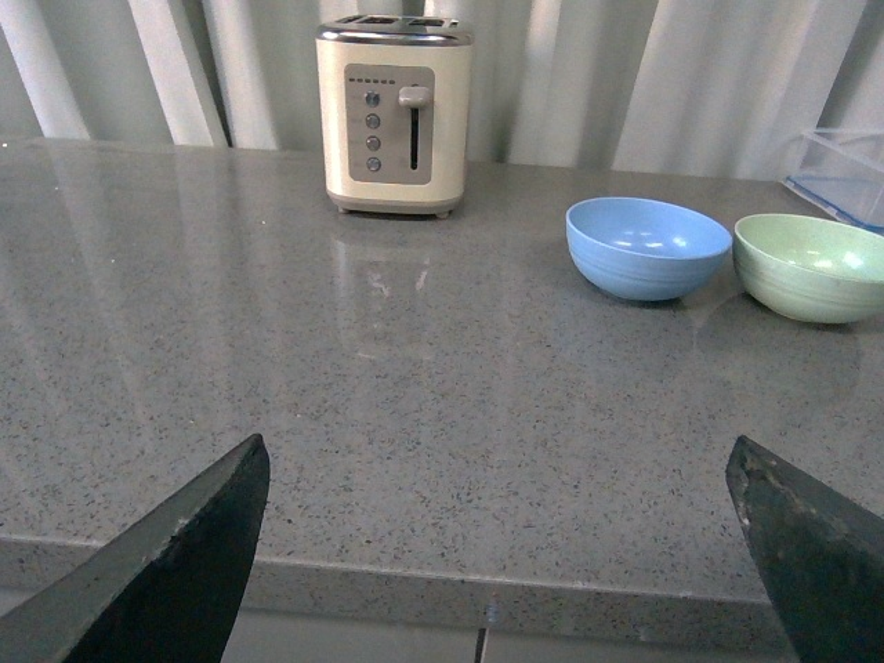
(1) How far are you from the blue bowl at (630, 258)? Measure from the fingertips. I need it in inches. Leave out the unit.
Solution: 13
